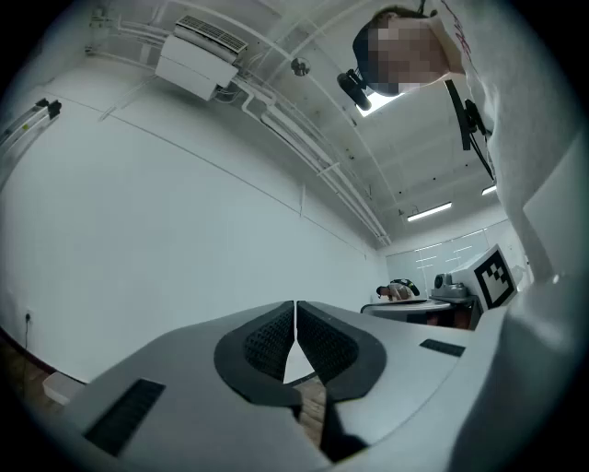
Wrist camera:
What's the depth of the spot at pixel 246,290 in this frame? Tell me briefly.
Approximately 3.4 ft.
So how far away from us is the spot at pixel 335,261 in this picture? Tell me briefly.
6.6 ft, roughly.
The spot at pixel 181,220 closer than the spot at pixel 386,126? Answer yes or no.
Yes.
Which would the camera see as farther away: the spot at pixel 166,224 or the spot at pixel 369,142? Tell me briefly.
Looks like the spot at pixel 369,142.
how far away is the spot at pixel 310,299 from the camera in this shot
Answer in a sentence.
The camera is 4.8 ft from the spot at pixel 310,299.
